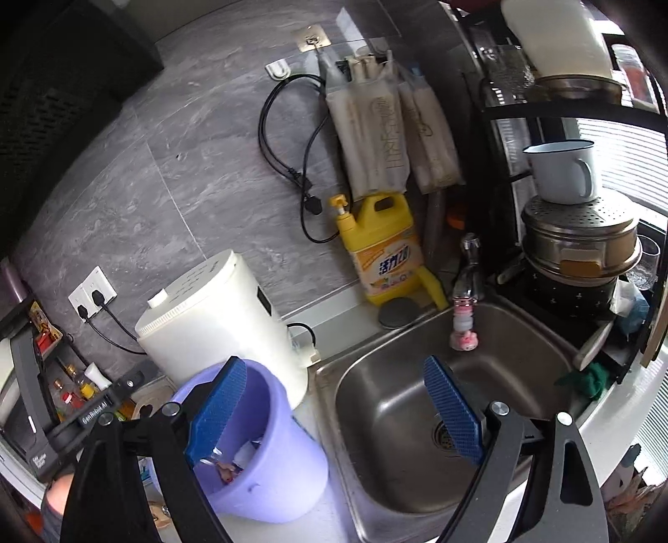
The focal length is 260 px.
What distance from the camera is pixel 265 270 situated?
519mm

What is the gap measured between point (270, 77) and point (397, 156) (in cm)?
29.2

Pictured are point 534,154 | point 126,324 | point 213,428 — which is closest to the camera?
point 213,428

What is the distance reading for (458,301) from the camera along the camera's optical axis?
0.330m

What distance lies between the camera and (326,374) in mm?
442

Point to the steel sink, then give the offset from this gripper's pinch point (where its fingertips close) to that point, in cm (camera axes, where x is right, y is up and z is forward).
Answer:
(418, 401), offset (17.3, -20.4, 34.8)

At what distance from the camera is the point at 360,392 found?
1.460 feet

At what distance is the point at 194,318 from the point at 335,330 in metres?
0.314

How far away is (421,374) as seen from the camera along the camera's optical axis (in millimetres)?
501

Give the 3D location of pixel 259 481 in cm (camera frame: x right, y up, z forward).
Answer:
(-5.9, -15.5, 15.4)

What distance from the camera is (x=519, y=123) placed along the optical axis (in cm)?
31.8

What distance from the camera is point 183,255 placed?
0.464 m

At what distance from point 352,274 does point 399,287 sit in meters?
0.111

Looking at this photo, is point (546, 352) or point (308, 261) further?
point (308, 261)

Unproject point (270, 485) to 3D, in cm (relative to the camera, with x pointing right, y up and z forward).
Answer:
(-5.6, -17.5, 16.9)

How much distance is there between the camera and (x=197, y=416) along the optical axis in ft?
0.235

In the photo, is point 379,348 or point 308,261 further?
point 308,261

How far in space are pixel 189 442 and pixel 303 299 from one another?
0.506 metres
